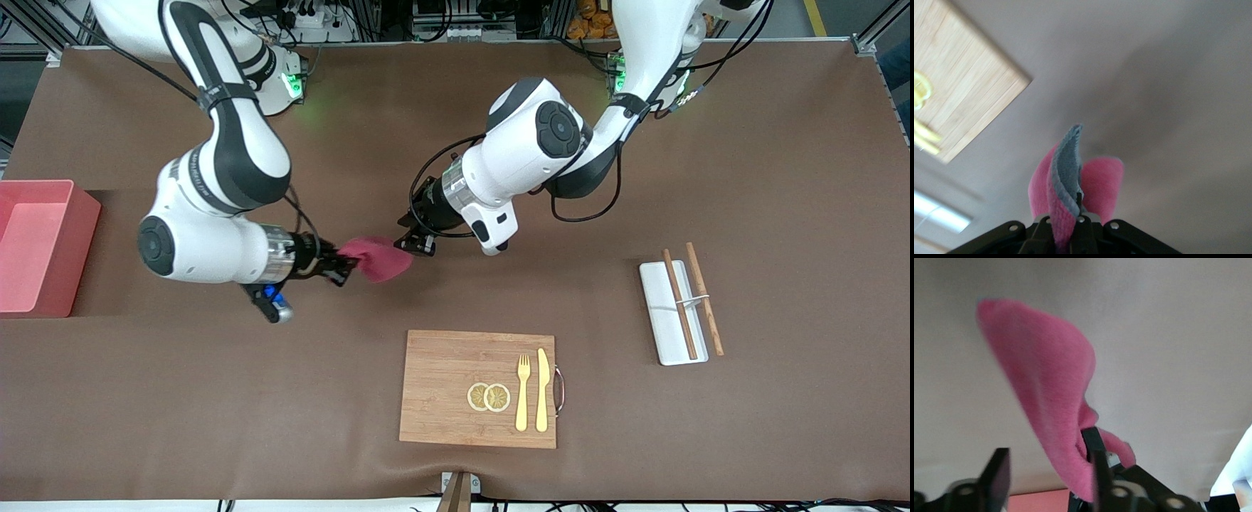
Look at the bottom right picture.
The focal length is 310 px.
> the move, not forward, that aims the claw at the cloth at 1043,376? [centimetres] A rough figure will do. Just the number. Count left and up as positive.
[1, 5]
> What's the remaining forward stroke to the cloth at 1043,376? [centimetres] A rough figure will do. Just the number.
4
